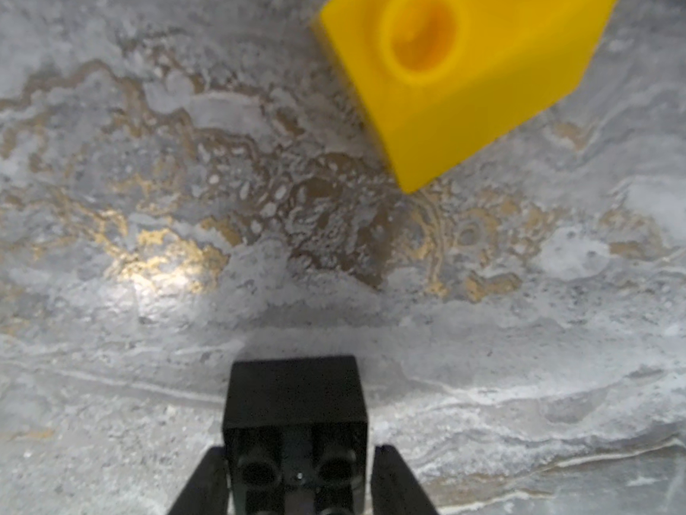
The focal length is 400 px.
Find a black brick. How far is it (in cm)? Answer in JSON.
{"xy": [295, 419], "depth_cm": 8.6}
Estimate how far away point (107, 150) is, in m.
0.079
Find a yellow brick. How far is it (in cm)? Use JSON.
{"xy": [475, 35], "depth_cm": 4.8}
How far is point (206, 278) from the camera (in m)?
0.092
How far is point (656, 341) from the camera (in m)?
0.104
